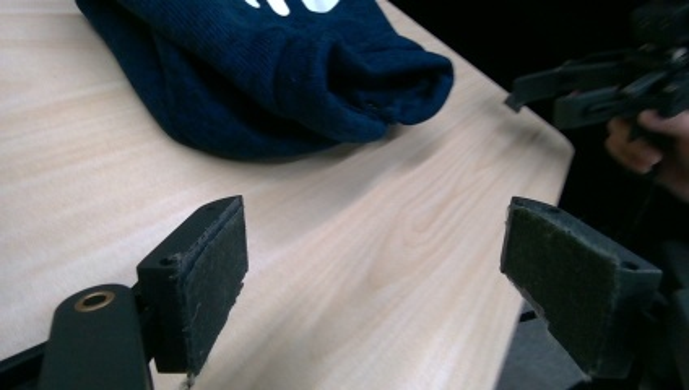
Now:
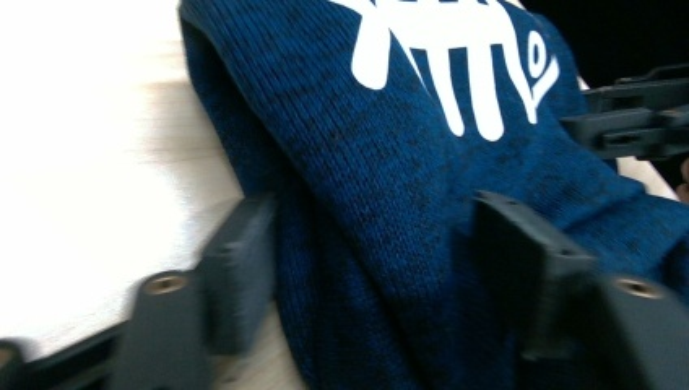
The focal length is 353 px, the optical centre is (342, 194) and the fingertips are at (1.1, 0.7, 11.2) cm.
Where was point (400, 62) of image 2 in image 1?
out of view
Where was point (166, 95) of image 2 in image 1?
[55, 19]
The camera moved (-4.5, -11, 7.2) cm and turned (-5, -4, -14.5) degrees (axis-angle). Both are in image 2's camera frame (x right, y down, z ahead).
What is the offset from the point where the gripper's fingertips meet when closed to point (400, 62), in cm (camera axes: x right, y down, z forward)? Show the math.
In image 1: out of view, so can't triangulate
Depth by eye ≈ 8.0 cm
Right of the camera = (x - centre x) × depth / focal length = (400 - 342) × 8.0 / 353 = 1.3 cm
Down from the camera = (y - centre y) × depth / focal length = (62 - 194) × 8.0 / 353 = -3.0 cm
Offset = (right, down, depth) - fingertips = (1.3, -3.0, 8.0) - (1.1, 0.7, 11.2) = (0.2, -3.7, -3.2) cm
Would closing now pinch that exact spot? no
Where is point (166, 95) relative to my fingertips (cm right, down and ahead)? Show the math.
In image 1: (55, 19)
Lens distortion: small
Without the rotation = (55, 19) rotated by (5, 4, 14.5) degrees = (135, -76)
Parallax in y = -76 - 95 = -171 px
Pixels from centre = -76 - 194 = -270 px
Depth = (focal length × move down - pixels from centre × move ahead) / parallax = (353 × (-11) - (-270) × 7.2) / (-171) = (-3883 - (-1944)) / (-171) = -1939 / (-171) = 11.3 cm
Right of the camera = (x - centre x) × depth / focal length = (166 - 342) × 11.3 / 353 = -5.6 cm
Down from the camera = (y - centre y) × depth / focal length = (95 - 194) × 11.3 / 353 = -3.2 cm
Offset = (right, down, depth) - fingertips = (-5.6, -3.2, 11.3) - (1.1, 0.7, 11.2) = (-6.7, -3.9, 0.1) cm
Would closing now pinch that exact spot? no
